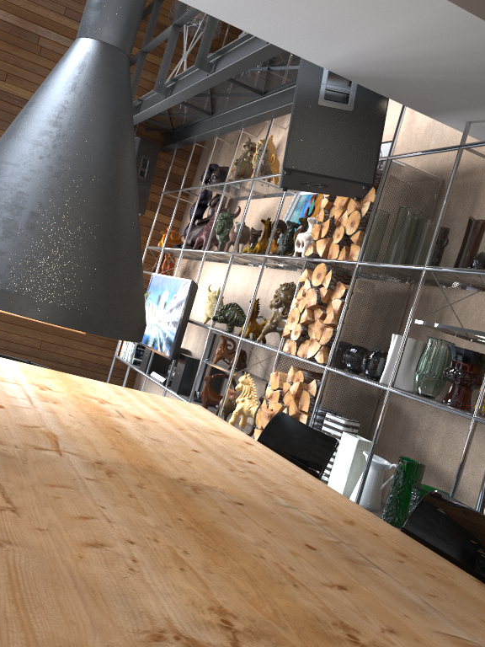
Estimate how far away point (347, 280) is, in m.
4.069
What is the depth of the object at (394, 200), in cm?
401.8
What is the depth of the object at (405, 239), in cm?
379.9
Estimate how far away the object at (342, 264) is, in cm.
432.6
